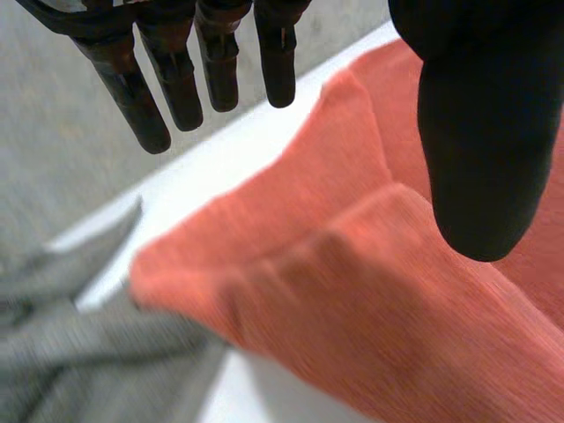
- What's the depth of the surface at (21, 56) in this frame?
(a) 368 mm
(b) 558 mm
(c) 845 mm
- (b)
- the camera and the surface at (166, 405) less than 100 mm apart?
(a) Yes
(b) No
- (b)
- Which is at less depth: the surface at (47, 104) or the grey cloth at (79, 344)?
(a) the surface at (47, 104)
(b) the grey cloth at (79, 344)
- (b)
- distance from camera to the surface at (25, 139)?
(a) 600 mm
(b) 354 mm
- (a)
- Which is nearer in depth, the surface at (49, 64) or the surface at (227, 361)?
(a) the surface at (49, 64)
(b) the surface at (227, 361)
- (b)
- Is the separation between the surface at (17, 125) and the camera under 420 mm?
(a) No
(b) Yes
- (a)
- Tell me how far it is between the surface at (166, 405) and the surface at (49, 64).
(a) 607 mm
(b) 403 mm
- (a)
